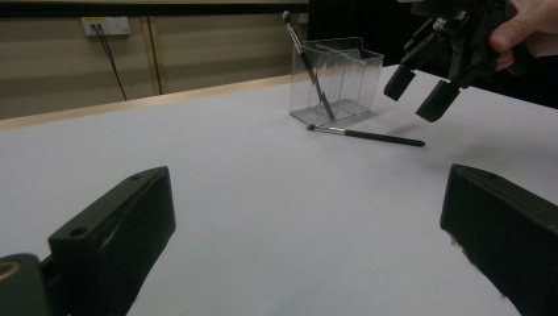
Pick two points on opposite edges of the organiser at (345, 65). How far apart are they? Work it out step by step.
True size ≈ 12.2 cm
Edge pixels: (336, 38), (336, 120)
Size in the image = 120 − 38 = 82 px
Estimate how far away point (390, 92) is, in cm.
36.9
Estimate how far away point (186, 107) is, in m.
0.427
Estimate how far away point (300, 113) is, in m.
0.400
